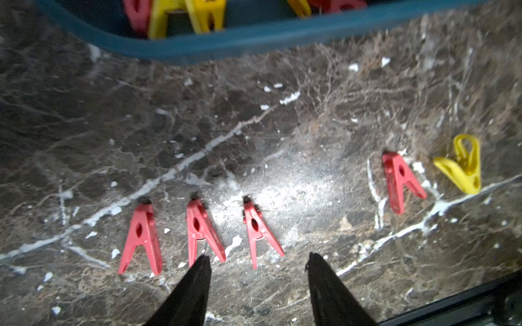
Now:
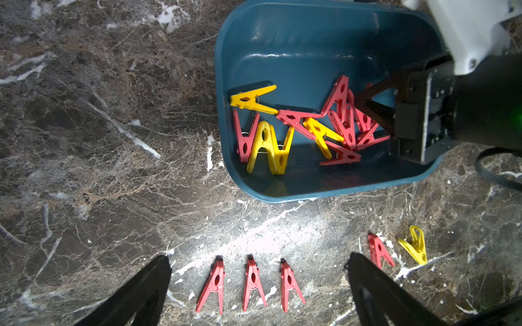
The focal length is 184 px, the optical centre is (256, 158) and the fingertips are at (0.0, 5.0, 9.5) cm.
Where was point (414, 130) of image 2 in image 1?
out of view
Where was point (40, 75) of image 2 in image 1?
out of view
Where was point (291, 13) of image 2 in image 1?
out of view
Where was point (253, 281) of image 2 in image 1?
[197, 229]
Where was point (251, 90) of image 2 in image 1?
out of view
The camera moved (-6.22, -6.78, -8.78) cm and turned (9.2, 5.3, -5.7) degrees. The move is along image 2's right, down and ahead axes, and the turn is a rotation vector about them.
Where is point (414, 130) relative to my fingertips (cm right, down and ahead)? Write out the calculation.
Same point in image 1: out of view, so can't triangulate
Estimated depth ≈ 13.7 cm
Right of the camera ≈ 11.9 cm
Down from the camera ≈ -1.9 cm
From the fingertips = (right, down, depth) - fingertips = (11.9, -1.9, 13.7) - (0.0, 5.0, 9.5) = (11.9, -6.9, 4.2) cm
Between the fingers? no
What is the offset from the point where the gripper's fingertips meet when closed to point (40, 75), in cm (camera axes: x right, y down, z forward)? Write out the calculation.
Same point in image 1: out of view, so can't triangulate
Estimated depth ≈ 17.7 cm
Right of the camera ≈ -20.9 cm
Down from the camera ≈ -7.5 cm
From the fingertips = (right, down, depth) - fingertips = (-20.9, -7.5, 17.7) - (0.0, 5.0, 9.5) = (-20.9, -12.5, 8.2) cm
Between the fingers? no
